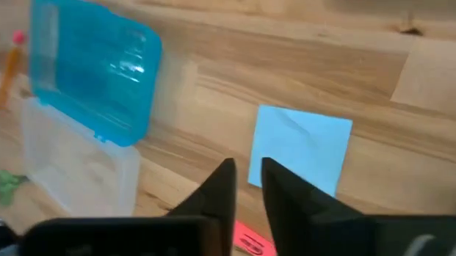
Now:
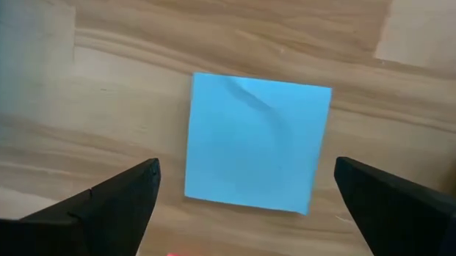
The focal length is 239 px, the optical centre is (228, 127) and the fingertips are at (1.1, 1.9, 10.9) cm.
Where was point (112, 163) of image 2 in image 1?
[210, 156]
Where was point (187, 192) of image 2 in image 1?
[249, 180]
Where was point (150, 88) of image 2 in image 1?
[234, 112]
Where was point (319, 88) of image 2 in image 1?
[343, 120]
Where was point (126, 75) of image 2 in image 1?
[221, 104]
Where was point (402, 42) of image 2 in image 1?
[413, 90]
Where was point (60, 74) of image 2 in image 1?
[186, 100]
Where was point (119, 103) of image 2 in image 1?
[216, 120]
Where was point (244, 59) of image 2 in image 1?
[292, 97]
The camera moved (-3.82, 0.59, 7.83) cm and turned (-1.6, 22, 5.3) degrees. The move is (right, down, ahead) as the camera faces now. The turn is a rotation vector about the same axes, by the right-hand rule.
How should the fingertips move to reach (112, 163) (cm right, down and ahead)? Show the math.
Same point in image 1: (210, 156)
Lens distortion: small
Corrected for the turn = (210, 156) rotated by (1.6, -22, -5.3) degrees = (113, 158)
Parallax in y = 158 - 163 = -5 px, too small to triangulate
Estimated depth ~ 15.8 cm
Right of the camera = (x - centre x) * depth / focal length = (112 - 228) * 15.8 / 239 = -7.7 cm
Down from the camera = (y - centre y) * depth / focal length = (163 - 127) * 15.8 / 239 = 2.4 cm
Offset = (right, down, depth) - fingertips = (-7.7, 2.4, 15.8) - (1.1, 1.9, 10.9) = (-8.8, 0.5, 4.9) cm
Between the fingers? no
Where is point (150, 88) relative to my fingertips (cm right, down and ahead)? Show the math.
Same point in image 1: (234, 112)
Lens distortion: small
Corrected for the turn = (234, 112) rotated by (1.6, -22, -5.3) degrees = (136, 108)
Parallax in y = 108 - 88 = 20 px
Pixels from centre = 108 - 127 = -19 px
Depth = (focal length * move down - pixels from centre * move ahead) / parallax = (239 * 0.59 - (-19) * 7.83) / 20 = (141.01 - (-148.77)) / 20 = 289.78 / 20 = 14.5 cm
Right of the camera = (x - centre x) * depth / focal length = (150 - 228) * 14.5 / 239 = -4.7 cm
Down from the camera = (y - centre y) * depth / focal length = (88 - 127) * 14.5 / 239 = -2.4 cm
Offset = (right, down, depth) - fingertips = (-4.7, -2.4, 14.5) - (1.1, 1.9, 10.9) = (-5.8, -4.3, 3.6) cm
Between the fingers? no
